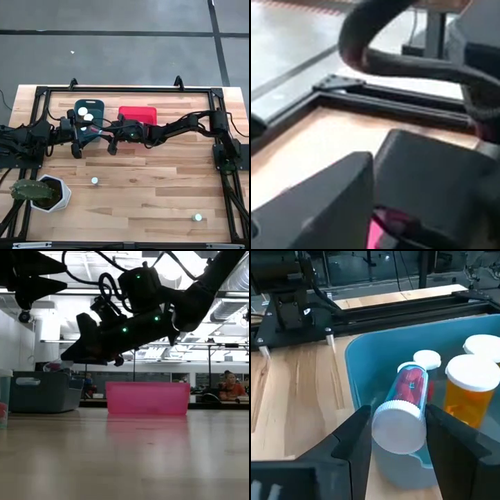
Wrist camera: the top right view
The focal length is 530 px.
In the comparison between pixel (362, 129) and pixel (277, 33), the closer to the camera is pixel (362, 129).
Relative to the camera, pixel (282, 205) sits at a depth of 8 cm.
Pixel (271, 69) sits 351 cm from the camera.
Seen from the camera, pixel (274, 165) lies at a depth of 64 cm.
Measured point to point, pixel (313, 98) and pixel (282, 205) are 72 cm apart.
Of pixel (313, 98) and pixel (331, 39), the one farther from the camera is pixel (331, 39).
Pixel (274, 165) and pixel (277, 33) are 375 cm apart.
